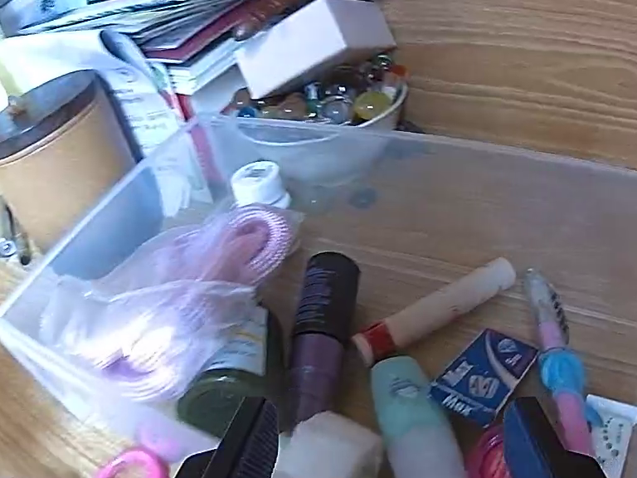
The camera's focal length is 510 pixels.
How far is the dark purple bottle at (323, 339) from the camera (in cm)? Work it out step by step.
Real span ≈ 2.2 cm
Endpoints: (292, 333), (344, 344)
Span in the image = √((344 − 292)² + (344 − 333)²) = 53 px
Depth = focal length × real span ÷ span in the image = 510 × 2.2 ÷ 53 = 21.2 cm
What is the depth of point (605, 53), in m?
0.263
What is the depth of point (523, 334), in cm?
22.9
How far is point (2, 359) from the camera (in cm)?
25.8
